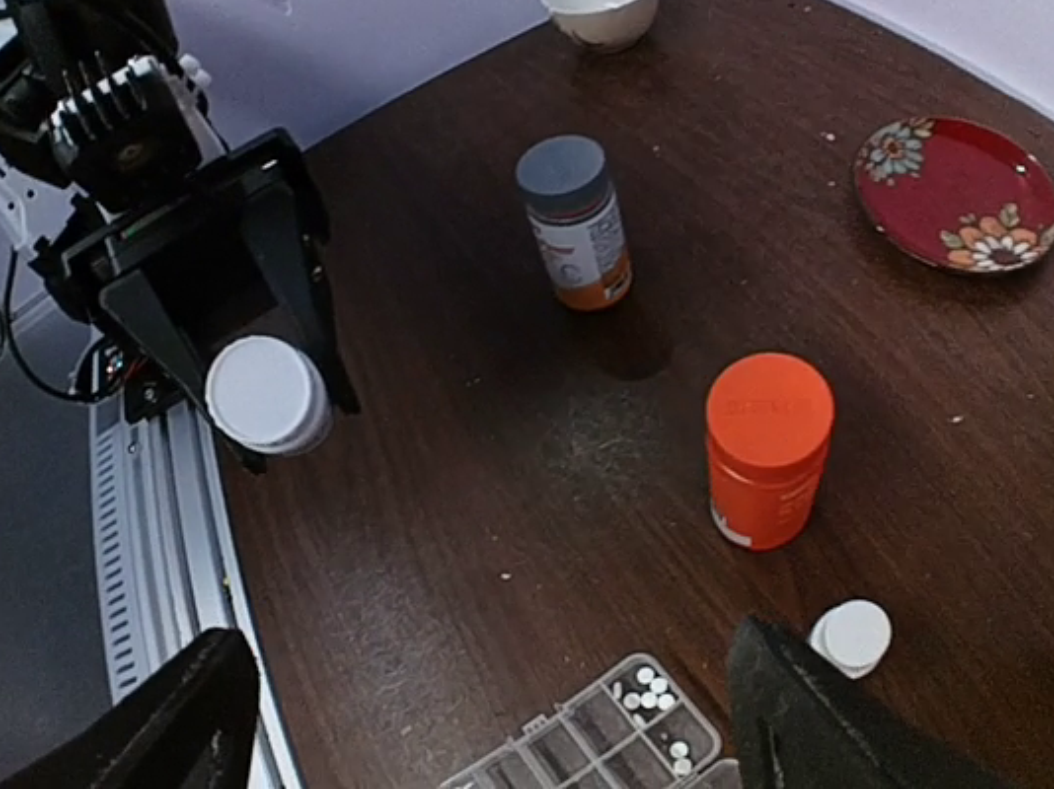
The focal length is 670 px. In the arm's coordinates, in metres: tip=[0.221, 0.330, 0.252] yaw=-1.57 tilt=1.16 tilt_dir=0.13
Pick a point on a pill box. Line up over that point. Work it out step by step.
Pill box: pixel (597, 744)
Where the gripper would land: (635, 749)
Gap right in the picture: about -0.018 m
Gap up in the picture: about 0.004 m
Picture right, in the arm's axes = (cos(yaw), sin(yaw)) = (cos(-1.57), sin(-1.57)) = (0.001, -1.000)
Picture up, in the arm's axes = (-sin(yaw), cos(yaw)) = (1.000, 0.001)
Move = gap right * picture right + gap up * picture up = -0.018 * (0.001, -1.000) + 0.004 * (1.000, 0.001) = (0.004, 0.018) m
Goal = tip + move = (0.221, 0.330) + (0.004, 0.018) = (0.225, 0.348) m
Distance to move = sqrt(0.004^2 + 0.018^2) = 0.018 m
Lined up already (within 0.02 m)? 0.018 < 0.02, so yes
